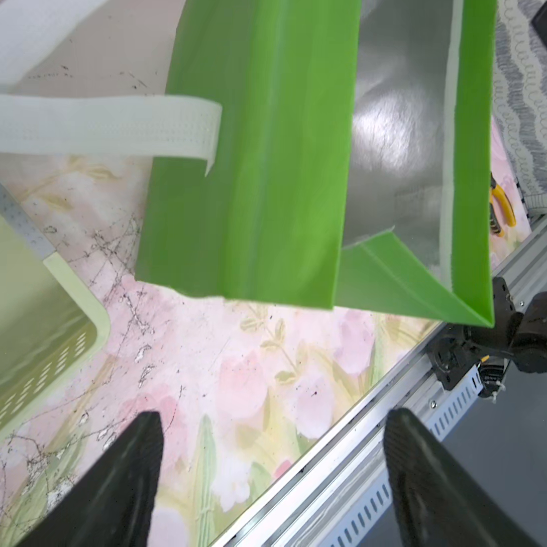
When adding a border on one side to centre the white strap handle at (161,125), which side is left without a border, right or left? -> right
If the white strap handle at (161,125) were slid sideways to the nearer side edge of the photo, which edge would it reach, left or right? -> left
